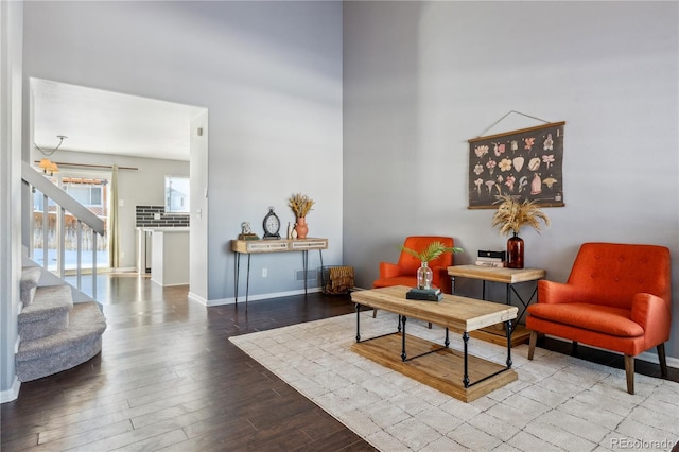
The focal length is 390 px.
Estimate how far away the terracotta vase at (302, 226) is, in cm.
544.1
